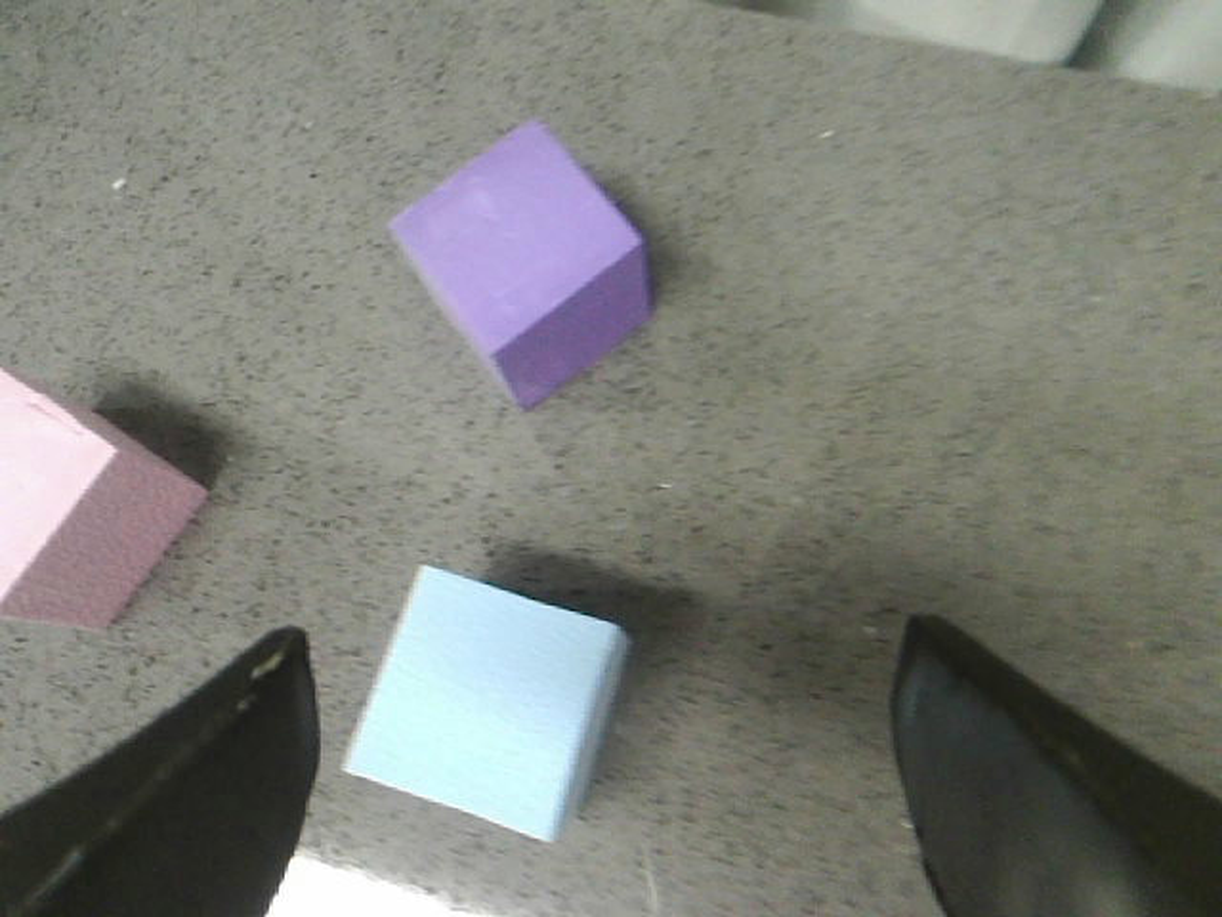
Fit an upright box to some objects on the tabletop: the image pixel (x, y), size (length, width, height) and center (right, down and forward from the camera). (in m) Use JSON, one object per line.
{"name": "purple cube", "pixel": [522, 251], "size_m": [0.063, 0.062, 0.061], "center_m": [-0.028, -0.061, 0.325]}

